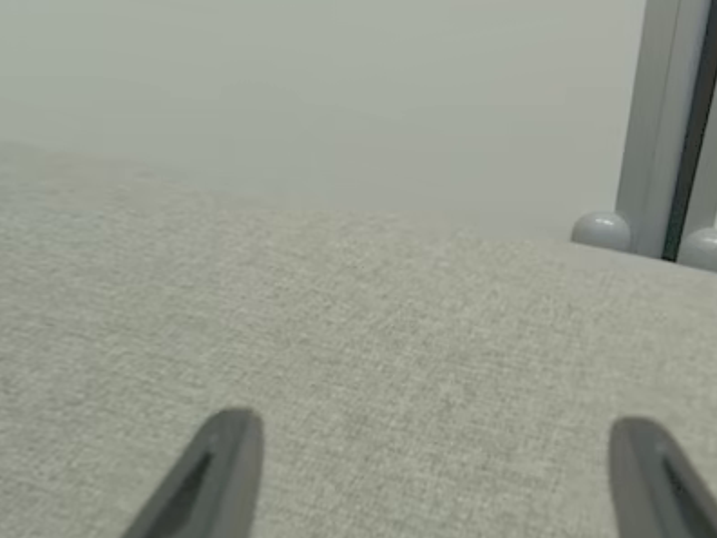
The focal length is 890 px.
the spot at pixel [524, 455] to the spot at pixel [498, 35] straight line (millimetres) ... 403
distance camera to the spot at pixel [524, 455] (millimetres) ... 183
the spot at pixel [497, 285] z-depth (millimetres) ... 259
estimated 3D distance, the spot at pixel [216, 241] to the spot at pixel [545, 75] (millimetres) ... 314
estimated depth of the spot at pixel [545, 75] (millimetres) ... 537
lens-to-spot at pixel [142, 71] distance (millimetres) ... 669
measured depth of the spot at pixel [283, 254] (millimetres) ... 279
